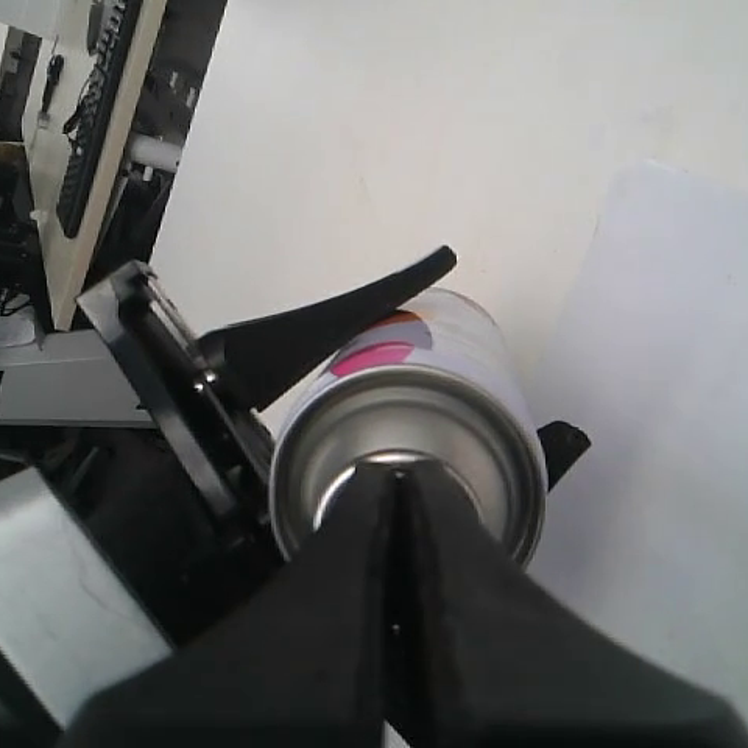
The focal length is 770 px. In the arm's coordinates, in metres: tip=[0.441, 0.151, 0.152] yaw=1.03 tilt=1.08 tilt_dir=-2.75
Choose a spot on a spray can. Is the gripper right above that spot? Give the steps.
Spray can: pixel (429, 398)
Spot straight below the gripper: (538, 554)
Offset right in the picture ≈ -0.007 m
Offset up in the picture ≈ 0.027 m
Picture right, in the arm's axes = (cos(yaw), sin(yaw)) = (cos(1.03), sin(1.03)) = (0.515, 0.857)
Picture up, in the arm's axes = (-sin(yaw), cos(yaw)) = (-0.857, 0.515)
Move = offset right × picture right + offset up × picture up = -0.007 × (0.515, 0.857) + 0.027 × (-0.857, 0.515) = (-0.027, 0.008) m
Target = tip + move = (0.441, 0.151) + (-0.027, 0.008) = (0.414, 0.159) m
Distance to move = √((-0.027)² + 0.008²) = 0.028 m
Lined up (within 0.02 m)? 0.028 ≥ 0.02, so no
